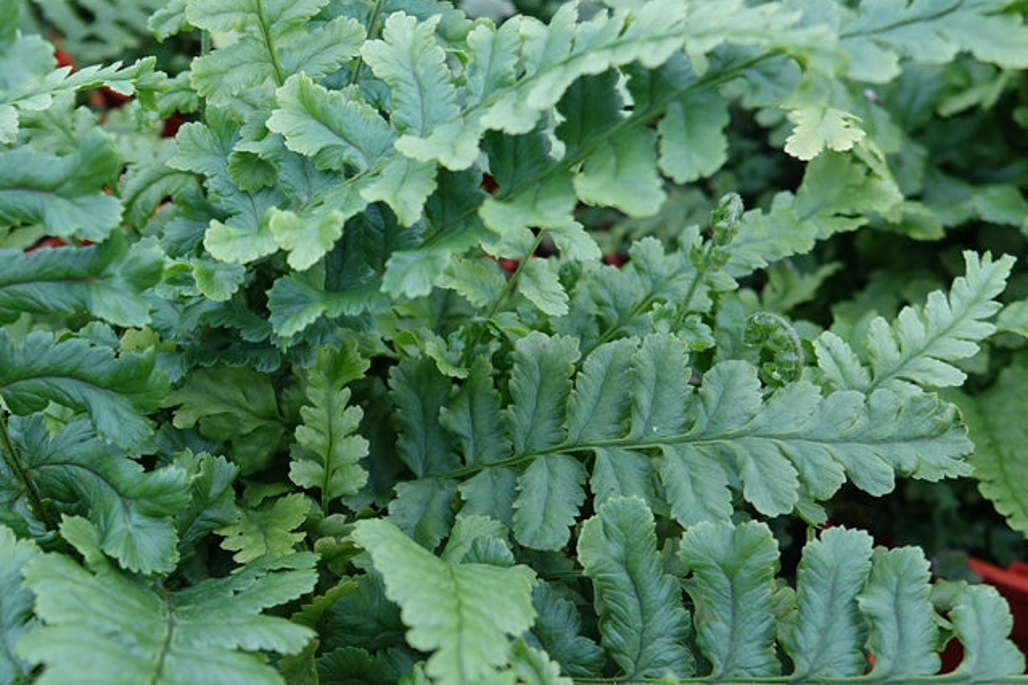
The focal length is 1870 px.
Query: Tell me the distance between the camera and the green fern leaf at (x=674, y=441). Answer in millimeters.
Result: 431 millimetres
